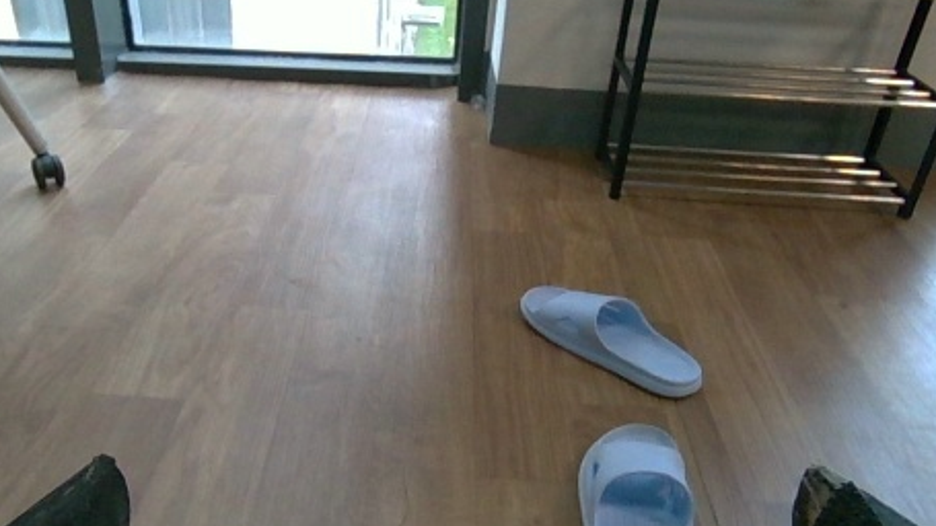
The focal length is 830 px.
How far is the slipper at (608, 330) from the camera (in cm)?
99.2
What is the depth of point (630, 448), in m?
0.77
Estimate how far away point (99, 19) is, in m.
1.84
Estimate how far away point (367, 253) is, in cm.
118.6
